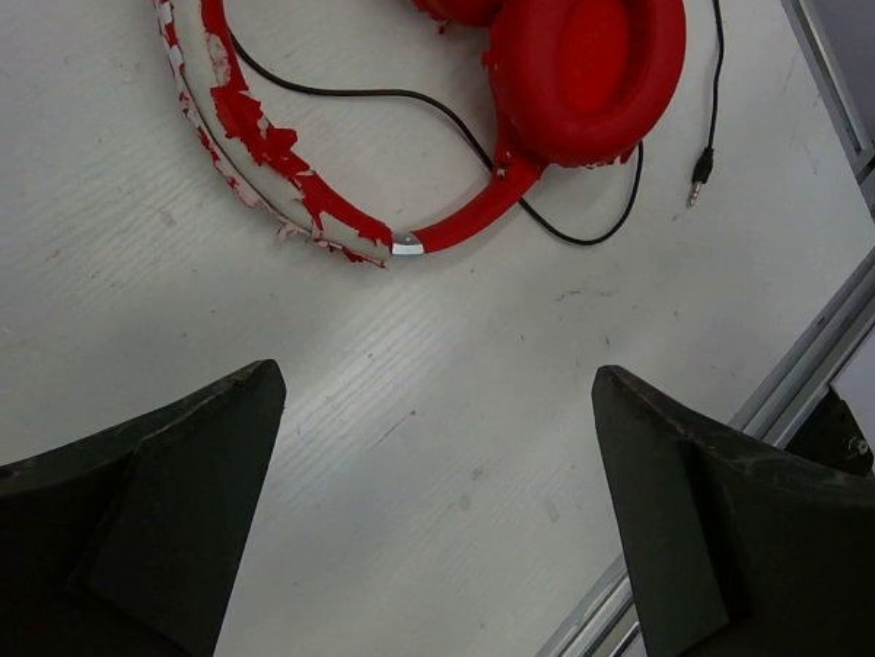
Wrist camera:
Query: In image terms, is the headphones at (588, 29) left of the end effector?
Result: nope
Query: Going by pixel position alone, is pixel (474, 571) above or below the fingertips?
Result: below
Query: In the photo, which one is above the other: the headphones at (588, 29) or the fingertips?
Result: the headphones at (588, 29)
